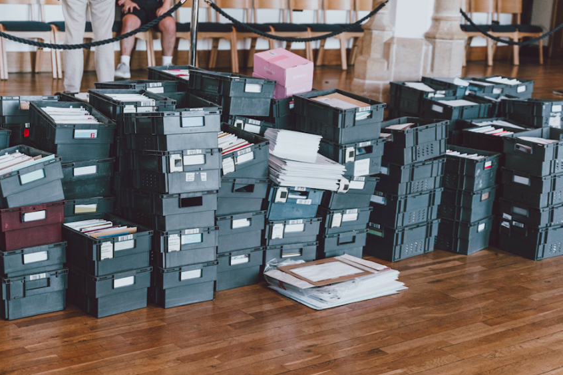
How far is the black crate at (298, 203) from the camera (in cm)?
424.2
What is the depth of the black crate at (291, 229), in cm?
427.7
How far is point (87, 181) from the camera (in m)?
3.943
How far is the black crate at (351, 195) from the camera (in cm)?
446.5
